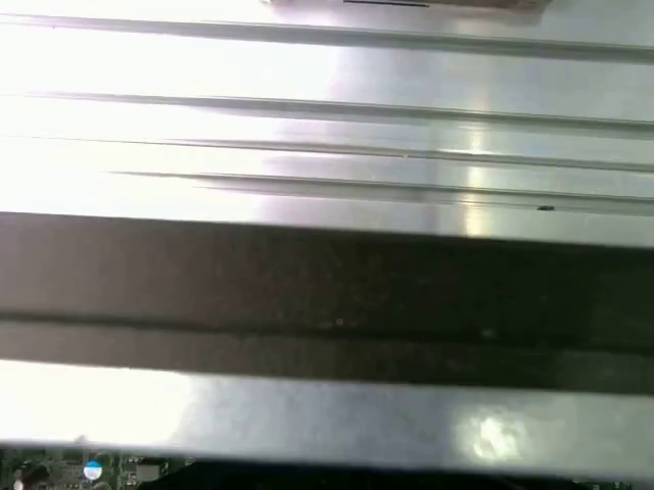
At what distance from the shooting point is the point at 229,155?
20.7 centimetres

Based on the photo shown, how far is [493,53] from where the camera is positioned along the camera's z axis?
0.210 m

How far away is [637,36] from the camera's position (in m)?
0.210

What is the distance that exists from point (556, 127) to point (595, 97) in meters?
0.026

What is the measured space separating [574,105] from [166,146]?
0.213m

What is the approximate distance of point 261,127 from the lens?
0.208 m

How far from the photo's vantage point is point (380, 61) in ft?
0.685

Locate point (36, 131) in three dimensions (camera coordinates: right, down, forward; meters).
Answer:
(-0.149, -0.061, 0.207)

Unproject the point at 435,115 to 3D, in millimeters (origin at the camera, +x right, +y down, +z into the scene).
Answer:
(57, -69, 209)

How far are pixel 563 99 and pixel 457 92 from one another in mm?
56

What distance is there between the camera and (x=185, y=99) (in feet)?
0.682

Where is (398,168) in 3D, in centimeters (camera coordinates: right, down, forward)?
(3.7, -4.1, 20.7)

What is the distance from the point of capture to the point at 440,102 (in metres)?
0.209

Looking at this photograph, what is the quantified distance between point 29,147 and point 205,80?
9.8 centimetres

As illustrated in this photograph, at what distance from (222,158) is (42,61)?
10.6 centimetres

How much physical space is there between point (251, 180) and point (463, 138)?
11.1cm

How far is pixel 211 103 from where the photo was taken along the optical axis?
0.208m

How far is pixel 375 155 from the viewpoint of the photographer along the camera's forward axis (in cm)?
20.8
